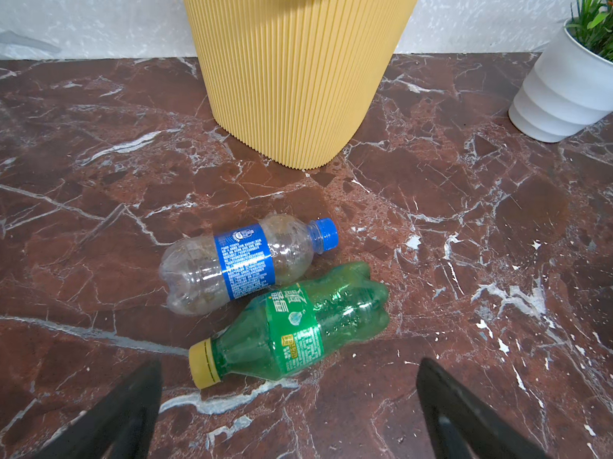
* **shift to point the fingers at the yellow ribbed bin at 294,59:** 0.3in right, 4.3in up
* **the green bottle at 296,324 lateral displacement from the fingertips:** 0.3in right
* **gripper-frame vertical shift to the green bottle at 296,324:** 2.1in down
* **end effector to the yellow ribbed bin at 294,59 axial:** 7.7in
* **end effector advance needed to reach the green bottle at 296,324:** 3.0in
